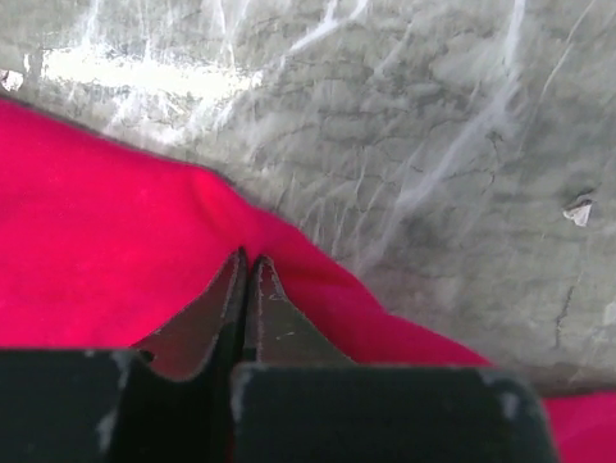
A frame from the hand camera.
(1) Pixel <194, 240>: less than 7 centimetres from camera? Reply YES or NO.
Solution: NO.
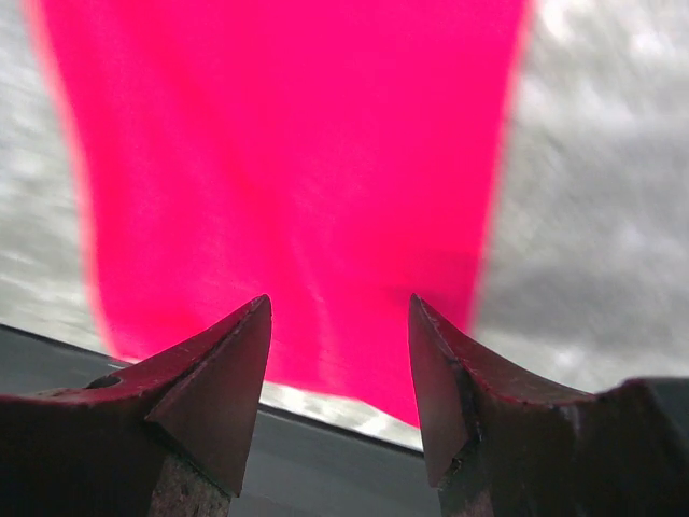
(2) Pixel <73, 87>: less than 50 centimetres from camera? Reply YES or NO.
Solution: YES.
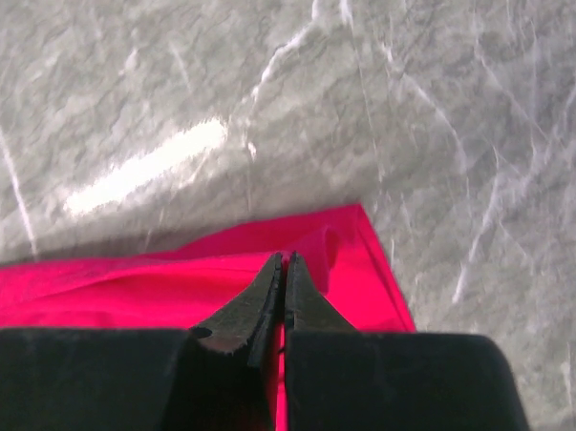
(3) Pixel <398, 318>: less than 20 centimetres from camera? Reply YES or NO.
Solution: NO.
